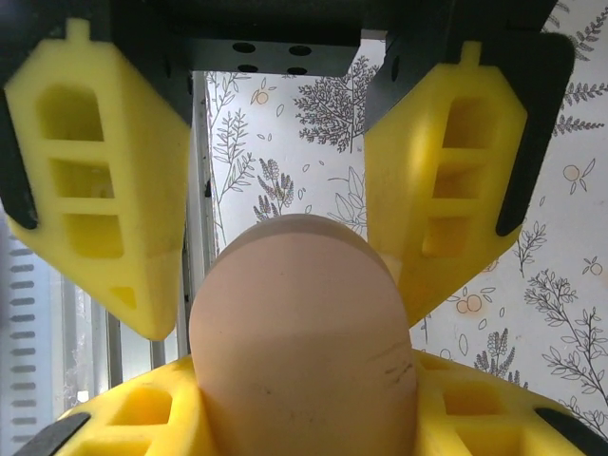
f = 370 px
[request] Is the camera closer to pixel x=474, y=16 than to pixel x=582, y=104?
[reply] Yes
